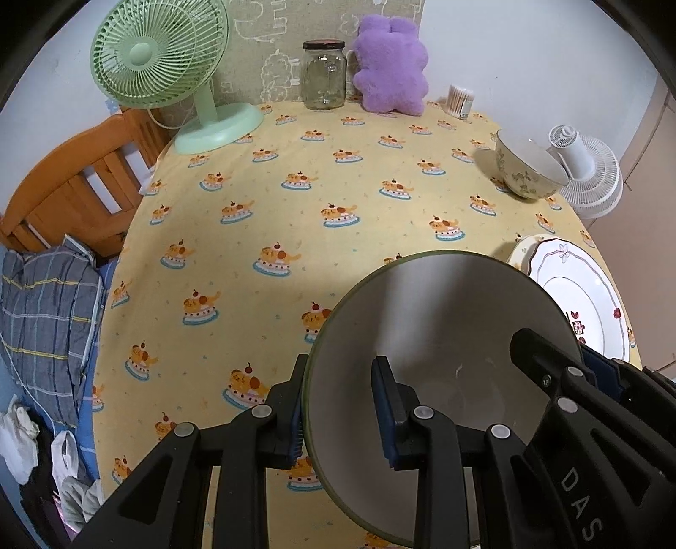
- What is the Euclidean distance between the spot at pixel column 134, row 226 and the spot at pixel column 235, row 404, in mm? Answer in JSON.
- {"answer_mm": 273}
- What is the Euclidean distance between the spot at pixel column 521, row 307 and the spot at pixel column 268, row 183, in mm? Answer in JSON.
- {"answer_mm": 287}
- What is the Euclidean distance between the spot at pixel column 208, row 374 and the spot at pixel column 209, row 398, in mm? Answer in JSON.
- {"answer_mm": 20}
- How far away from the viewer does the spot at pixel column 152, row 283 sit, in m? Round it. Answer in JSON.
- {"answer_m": 0.22}
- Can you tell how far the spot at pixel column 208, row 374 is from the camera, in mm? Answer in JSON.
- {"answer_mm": 183}
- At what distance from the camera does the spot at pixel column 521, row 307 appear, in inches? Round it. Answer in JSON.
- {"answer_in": 4}
